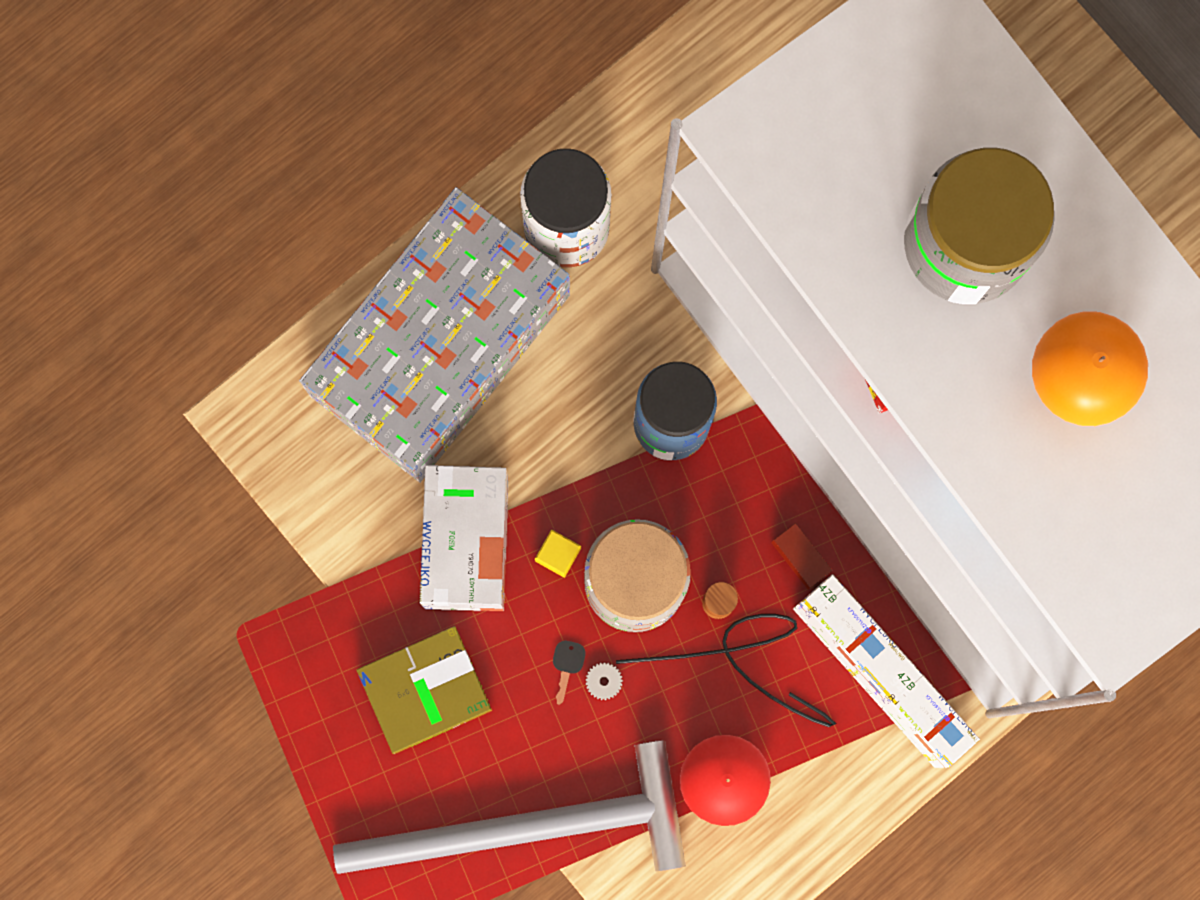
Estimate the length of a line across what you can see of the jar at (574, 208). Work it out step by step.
Real span ≈ 7.4 cm
Endpoints: (522, 208), (610, 208)
Span in pixels = 610 − 522 = 88 px
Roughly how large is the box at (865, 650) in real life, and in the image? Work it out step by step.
Real span ≈ 18.6 cm
Endpoints: (813, 592), (960, 756)
Span in pixels = √((960 − 813)² + (756 − 592)²) = 220 px
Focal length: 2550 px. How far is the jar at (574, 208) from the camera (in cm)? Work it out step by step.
Depth = focal length × real span / span in pixels = 2550 × 7.4 / 88 = 214.4 cm
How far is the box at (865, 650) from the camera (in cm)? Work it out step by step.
Depth = focal length × real span / span in pixels = 2550 × 18.6 / 220 = 215.6 cm
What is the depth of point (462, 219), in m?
2.196
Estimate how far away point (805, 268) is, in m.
1.768
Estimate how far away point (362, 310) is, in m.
2.185
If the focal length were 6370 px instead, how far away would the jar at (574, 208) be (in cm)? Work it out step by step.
Depth = focal length × real span / span in pixels = 6370 × 7.4 / 88 = 535.7 cm
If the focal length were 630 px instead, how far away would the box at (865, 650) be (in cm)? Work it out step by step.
Depth = focal length × real span / span in pixels = 630 × 18.6 / 220 = 53.3 cm
